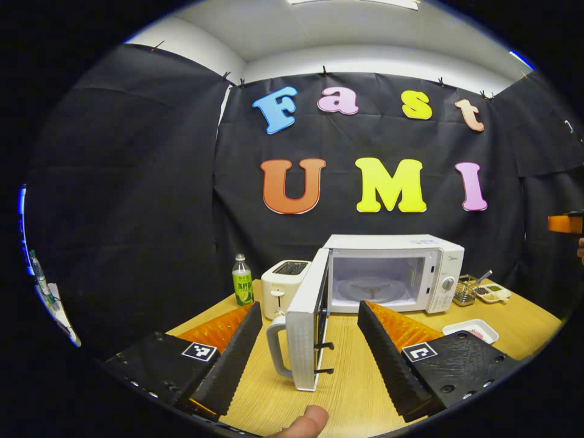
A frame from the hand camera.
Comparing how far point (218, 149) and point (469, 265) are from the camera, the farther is point (218, 149).
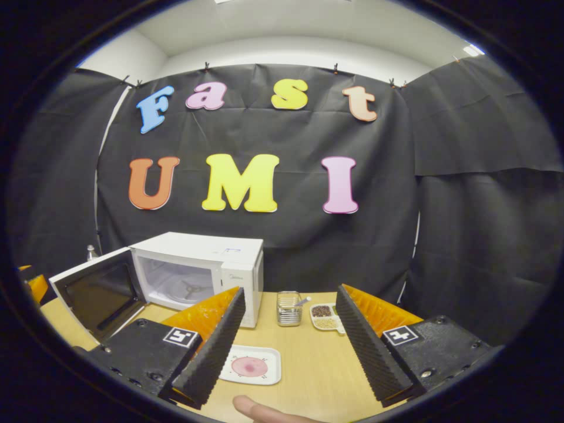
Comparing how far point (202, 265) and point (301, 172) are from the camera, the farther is point (301, 172).
